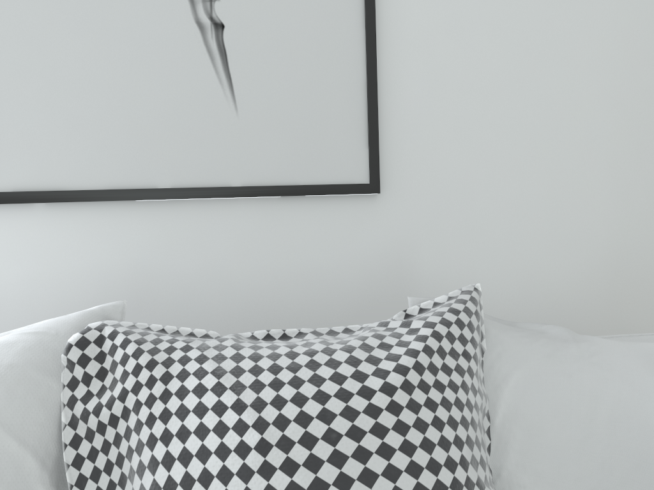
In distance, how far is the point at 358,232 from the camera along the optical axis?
3.61 ft

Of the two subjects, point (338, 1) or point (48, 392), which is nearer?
point (48, 392)

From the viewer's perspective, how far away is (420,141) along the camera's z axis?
112 cm

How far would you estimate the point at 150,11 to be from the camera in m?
0.97

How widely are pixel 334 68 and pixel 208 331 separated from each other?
57 cm

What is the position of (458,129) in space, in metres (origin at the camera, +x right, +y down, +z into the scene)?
(0.26, -0.23, 1.14)

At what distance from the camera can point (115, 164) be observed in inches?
38.3

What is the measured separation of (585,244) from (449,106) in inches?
17.0

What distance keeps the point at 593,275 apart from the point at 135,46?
104 cm

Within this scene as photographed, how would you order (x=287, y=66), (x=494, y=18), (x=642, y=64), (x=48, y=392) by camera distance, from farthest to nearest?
1. (x=642, y=64)
2. (x=494, y=18)
3. (x=287, y=66)
4. (x=48, y=392)

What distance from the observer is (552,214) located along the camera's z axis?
3.96 feet

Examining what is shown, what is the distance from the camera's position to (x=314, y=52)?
105 cm

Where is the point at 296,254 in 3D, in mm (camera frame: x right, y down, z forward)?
(-57, 19, 1072)

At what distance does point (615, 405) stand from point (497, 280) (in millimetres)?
505

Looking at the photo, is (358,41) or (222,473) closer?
(222,473)

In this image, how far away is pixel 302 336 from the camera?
2.43ft

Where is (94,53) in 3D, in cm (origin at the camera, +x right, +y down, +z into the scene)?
(-39, -32, 95)

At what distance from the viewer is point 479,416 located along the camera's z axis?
66cm

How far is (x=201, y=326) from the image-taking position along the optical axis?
1.03 metres

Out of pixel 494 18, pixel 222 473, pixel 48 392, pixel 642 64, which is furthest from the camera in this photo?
pixel 642 64

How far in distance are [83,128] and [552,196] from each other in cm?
93

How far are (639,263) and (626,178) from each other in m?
0.19
